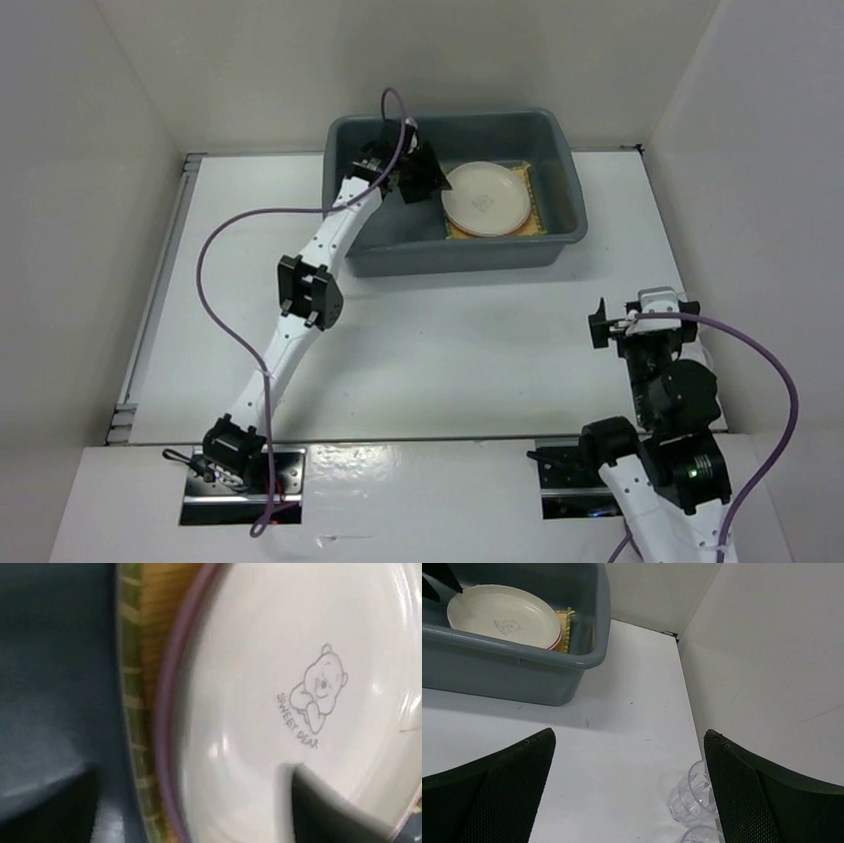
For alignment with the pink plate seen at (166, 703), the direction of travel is left.
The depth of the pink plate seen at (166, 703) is eighteen centimetres.
